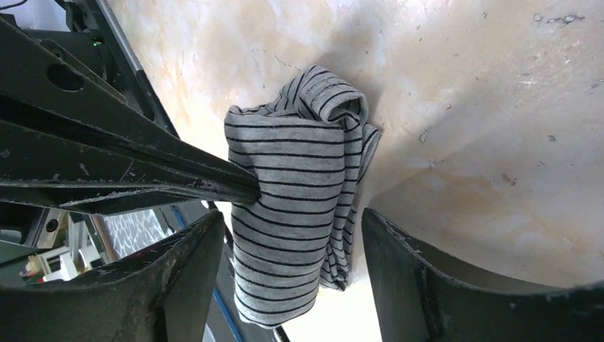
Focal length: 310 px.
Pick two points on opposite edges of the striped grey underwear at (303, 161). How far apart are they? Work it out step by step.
Real size ≈ 11.1 cm
Endpoints: (298, 76), (313, 305)
Apparent size = √((313 − 298)² + (305 − 76)²) = 229 px
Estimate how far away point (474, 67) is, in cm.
10.4
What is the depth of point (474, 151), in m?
0.110
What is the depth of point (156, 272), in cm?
7.6
